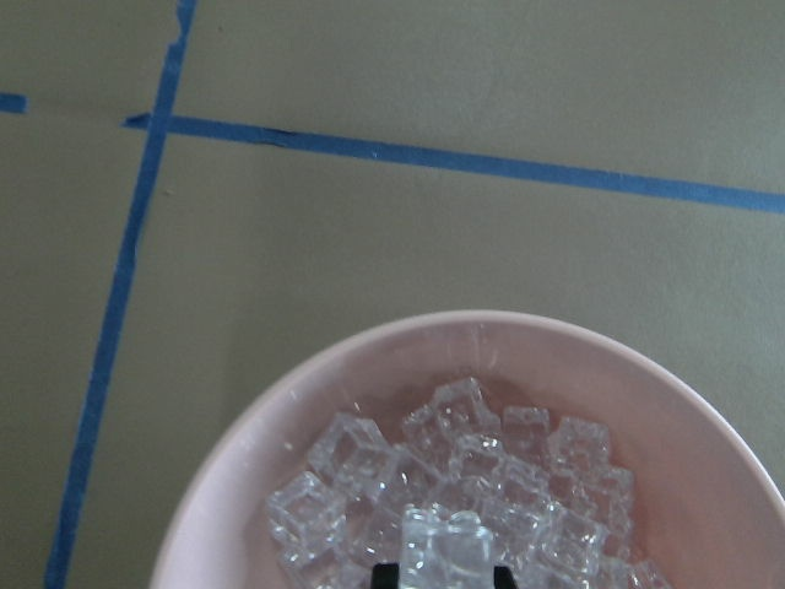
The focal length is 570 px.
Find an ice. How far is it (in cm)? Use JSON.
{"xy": [307, 512], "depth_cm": 22.7}
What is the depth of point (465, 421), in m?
0.235
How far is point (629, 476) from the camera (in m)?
0.229
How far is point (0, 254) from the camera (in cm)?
28.6
